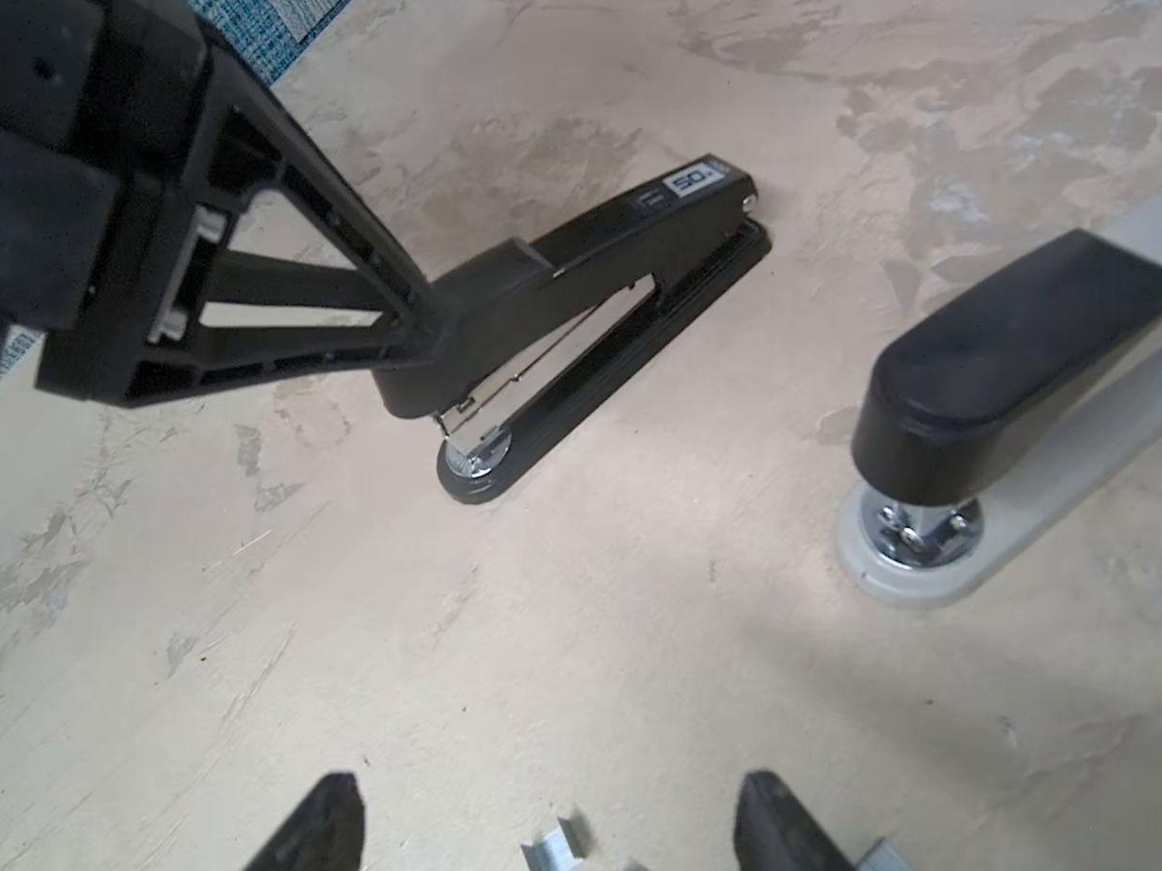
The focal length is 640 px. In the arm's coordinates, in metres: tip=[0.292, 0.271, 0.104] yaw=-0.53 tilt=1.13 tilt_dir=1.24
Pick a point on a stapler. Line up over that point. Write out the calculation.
Stapler: at (1073, 355)
Going straight down, the gripper lands at: (681, 870)
Offset right in the image ≈ 0.100 m
Offset up in the image ≈ 0.069 m
Image right, in the arm's axes = (cos(yaw), sin(yaw)) = (cos(-0.53), sin(-0.53)) = (0.863, -0.506)
Image up, in the arm's axes = (-sin(yaw), cos(yaw)) = (0.506, 0.863)
Move = offset right * image right + offset up * image up = 0.100 * (0.863, -0.506) + 0.069 * (0.506, 0.863) = (0.121, 0.009) m
New position = tip + move = (0.292, 0.271) + (0.121, 0.009) = (0.413, 0.280) m
Distance to move = sqrt(0.121^2 + 0.009^2) = 0.121 m
Already lined up (within 0.02 m)? 0.121 >= 0.02, so no
